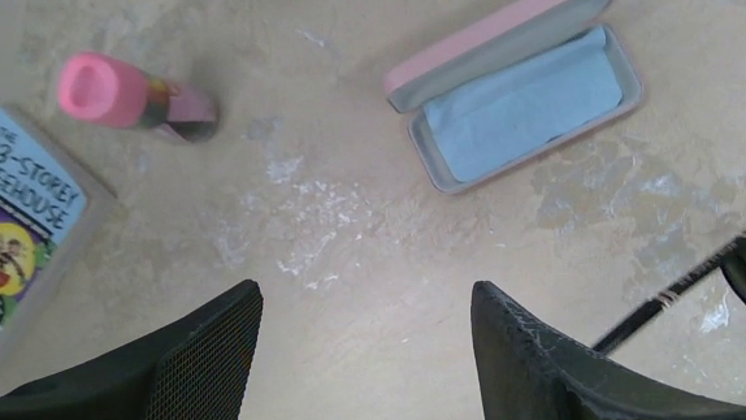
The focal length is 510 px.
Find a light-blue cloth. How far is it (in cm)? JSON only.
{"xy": [507, 112], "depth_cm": 37.5}
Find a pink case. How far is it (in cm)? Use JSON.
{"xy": [559, 11], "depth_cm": 31.0}
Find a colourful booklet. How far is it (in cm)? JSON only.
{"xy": [39, 206], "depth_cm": 41.7}
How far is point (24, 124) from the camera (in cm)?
43.0
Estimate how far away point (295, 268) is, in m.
0.41
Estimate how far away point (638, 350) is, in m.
0.37
